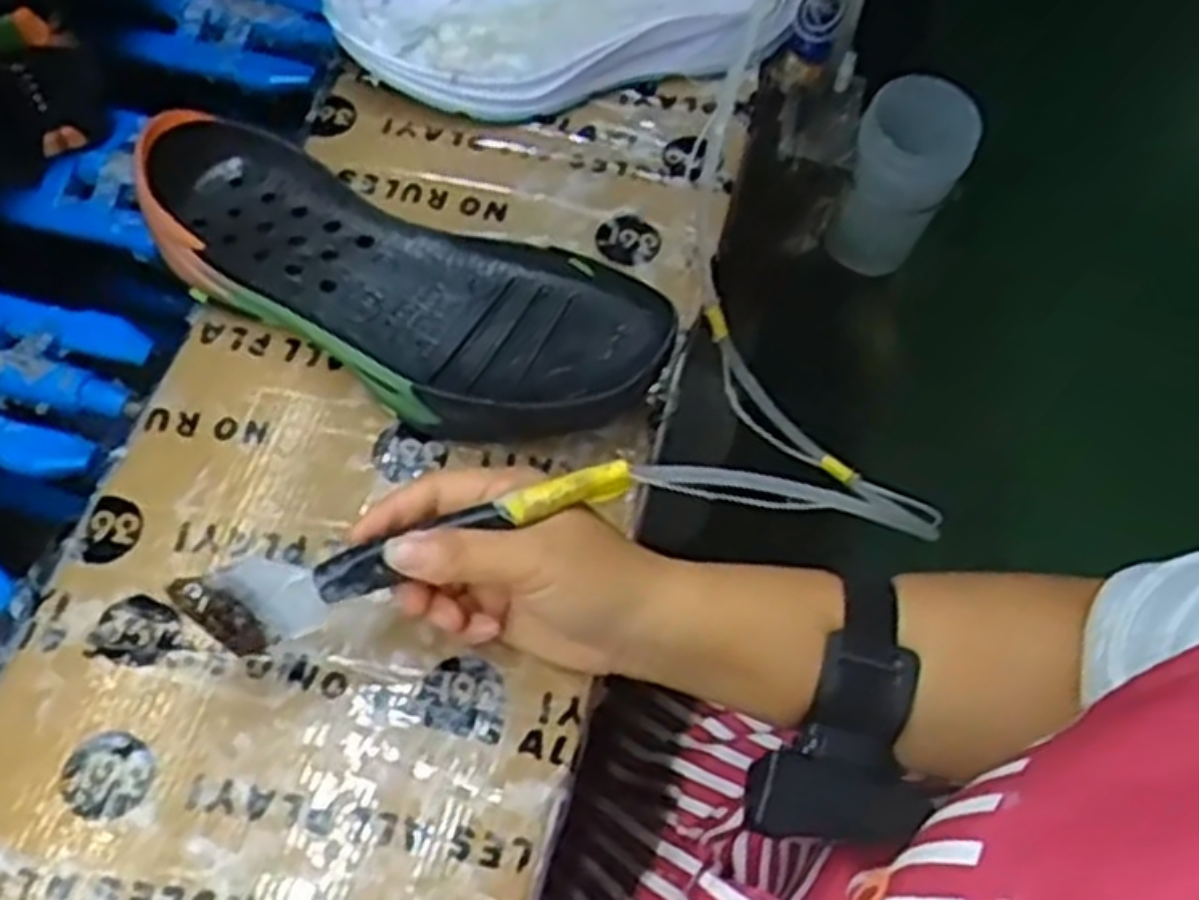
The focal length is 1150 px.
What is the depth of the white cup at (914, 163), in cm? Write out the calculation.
Edges: (946, 79), (851, 271)
Actual size across the view ≈ 15.4 cm
Size in pixels = √((946 − 851)² + (271 − 79)²) = 214 px
Distance = focal length × actual size / size in pixels = 1150 × 15.4 / 214 = 82.8 cm
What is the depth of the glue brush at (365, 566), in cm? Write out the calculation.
Edges: (211, 589), (634, 478)
Actual size across the view ≈ 16.9 cm
Size in pixels = √((634 − 211)² + (589 − 478)²) = 437 px
Distance = focal length × actual size / size in pixels = 1150 × 16.9 / 437 = 44.5 cm
